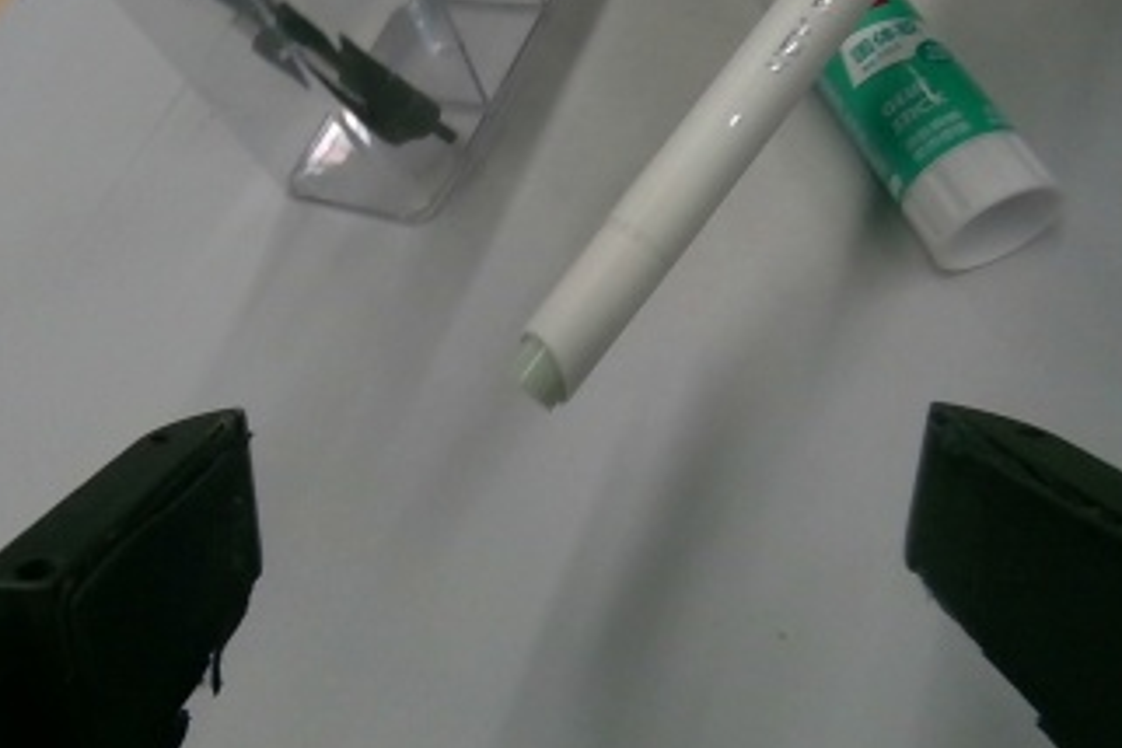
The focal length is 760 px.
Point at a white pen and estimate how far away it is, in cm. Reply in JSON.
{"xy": [690, 173], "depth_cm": 11.4}
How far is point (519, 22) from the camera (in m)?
0.242
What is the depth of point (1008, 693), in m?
0.131
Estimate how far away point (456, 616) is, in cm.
16.7
